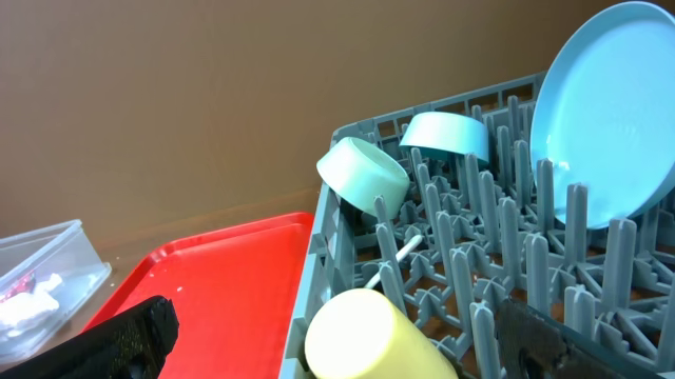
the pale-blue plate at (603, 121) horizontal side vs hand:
Right
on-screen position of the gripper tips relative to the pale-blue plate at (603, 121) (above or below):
Below
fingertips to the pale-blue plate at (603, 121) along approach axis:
24.0 cm
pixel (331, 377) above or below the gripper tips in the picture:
Below
